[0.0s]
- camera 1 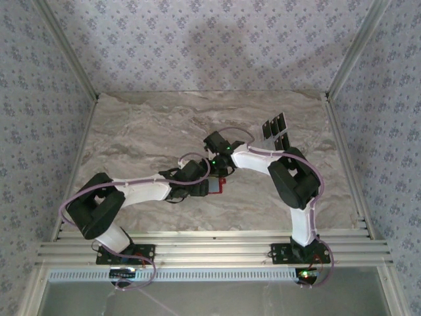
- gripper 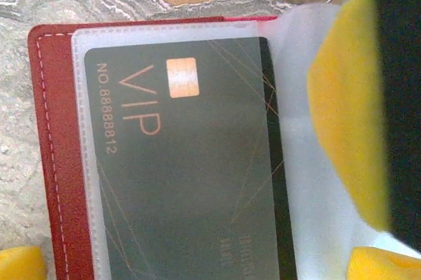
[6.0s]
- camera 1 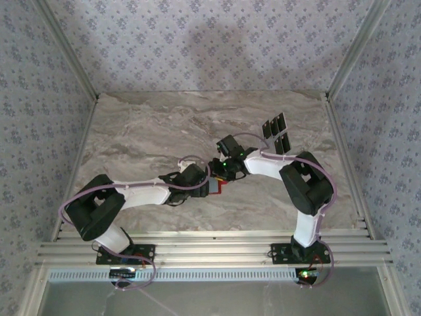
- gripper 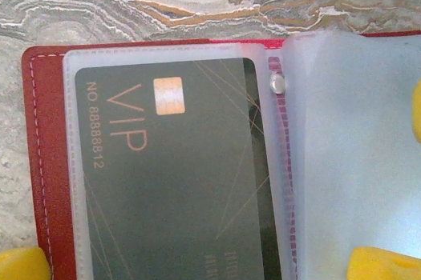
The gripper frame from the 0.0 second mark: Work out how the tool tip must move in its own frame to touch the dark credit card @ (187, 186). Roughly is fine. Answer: The fingertips will meet the dark credit card @ (187, 186) after a gripper-frame move of 0 centimeters left, 2 centimeters up and 1 centimeter forward.
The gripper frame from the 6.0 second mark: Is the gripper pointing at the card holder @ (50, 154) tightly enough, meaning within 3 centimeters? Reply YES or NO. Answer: NO
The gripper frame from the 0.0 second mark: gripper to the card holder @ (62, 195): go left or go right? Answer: In the photo, the card holder @ (62, 195) is found to the left of the gripper.
